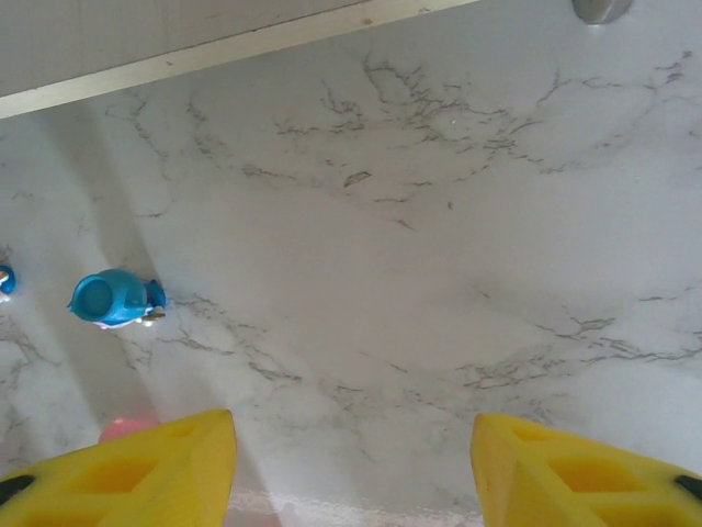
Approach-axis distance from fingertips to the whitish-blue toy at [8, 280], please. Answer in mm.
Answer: 161 millimetres ahead.
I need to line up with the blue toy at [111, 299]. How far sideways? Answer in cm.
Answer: Best guess: 11.2 centimetres to the left.
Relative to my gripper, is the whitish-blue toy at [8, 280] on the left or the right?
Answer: That's left.
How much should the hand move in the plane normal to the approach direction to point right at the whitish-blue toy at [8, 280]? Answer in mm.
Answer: Move the gripper 211 millimetres to the left and 44 millimetres down.
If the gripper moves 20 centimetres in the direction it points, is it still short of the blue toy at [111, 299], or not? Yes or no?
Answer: no
